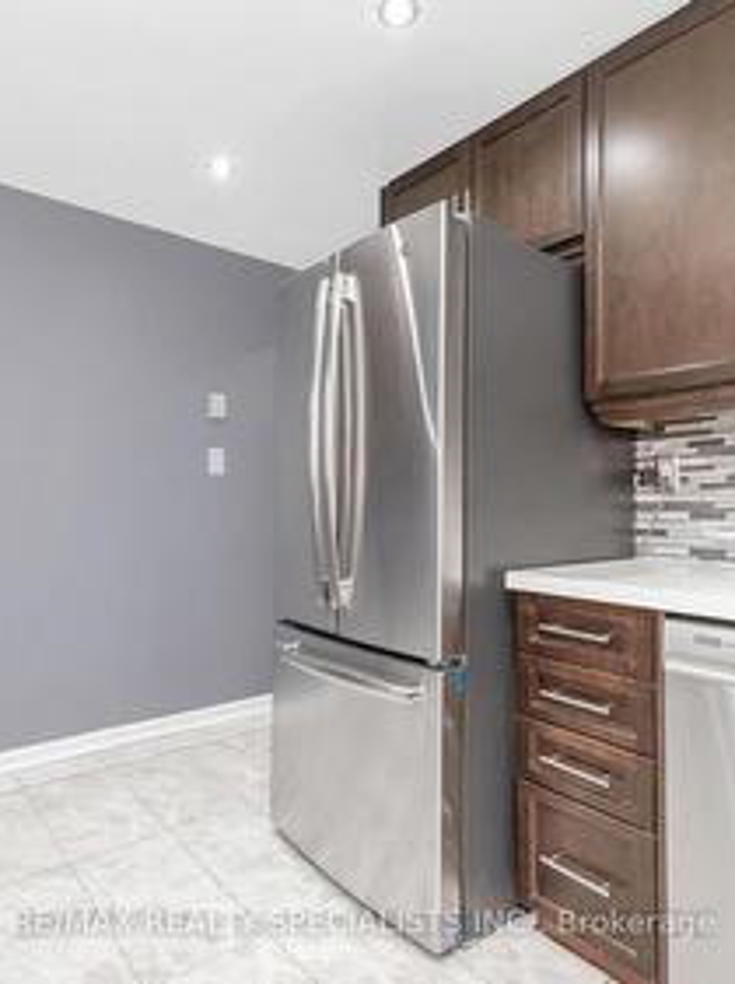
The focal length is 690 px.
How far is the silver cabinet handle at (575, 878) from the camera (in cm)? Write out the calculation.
Opposite edges: (539, 856), (611, 894)
Actual size ≈ 18.8 cm
Size in the image = √((611 - 539)² + (894 - 856)²) = 81 px
Depth = focal length · actual size / size in the image = 690 · 18.8 / 81 = 160.1 cm
